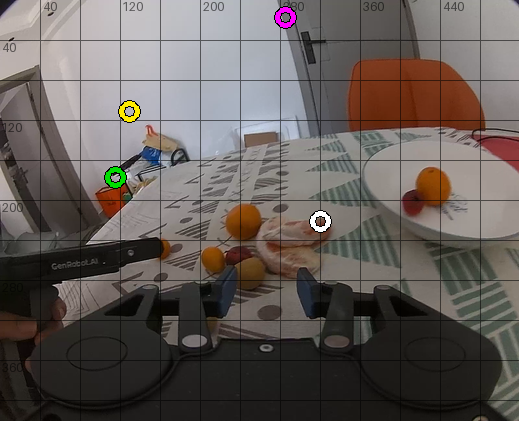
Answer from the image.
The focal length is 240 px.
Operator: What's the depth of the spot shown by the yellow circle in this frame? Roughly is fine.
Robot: 172 centimeters
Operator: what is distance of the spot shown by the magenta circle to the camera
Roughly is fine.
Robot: 118 centimeters
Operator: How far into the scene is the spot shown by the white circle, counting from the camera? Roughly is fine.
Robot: 22 centimeters
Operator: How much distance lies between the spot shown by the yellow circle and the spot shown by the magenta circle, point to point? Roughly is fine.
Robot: 147 centimeters
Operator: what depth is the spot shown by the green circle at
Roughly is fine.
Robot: 214 centimeters
